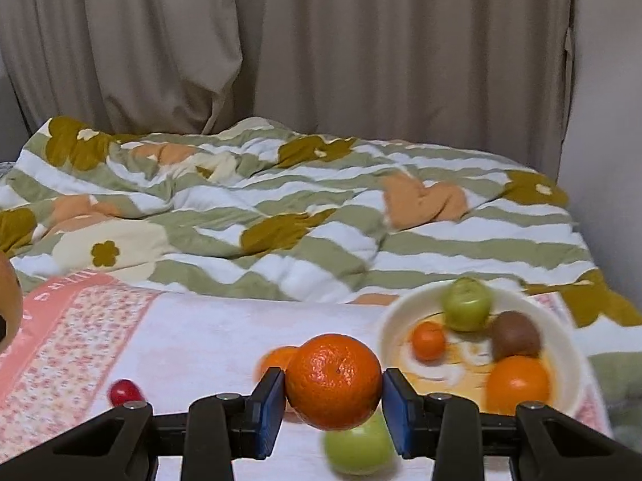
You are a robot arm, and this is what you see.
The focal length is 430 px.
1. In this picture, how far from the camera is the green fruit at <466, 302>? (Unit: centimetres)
38.8
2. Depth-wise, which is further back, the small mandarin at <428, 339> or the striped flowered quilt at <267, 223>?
striped flowered quilt
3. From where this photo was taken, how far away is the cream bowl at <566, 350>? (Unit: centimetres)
36.0
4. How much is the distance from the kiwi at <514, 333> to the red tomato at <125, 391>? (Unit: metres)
0.351
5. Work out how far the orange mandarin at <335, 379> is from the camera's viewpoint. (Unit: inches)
5.2
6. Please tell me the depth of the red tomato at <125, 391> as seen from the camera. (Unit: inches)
13.0
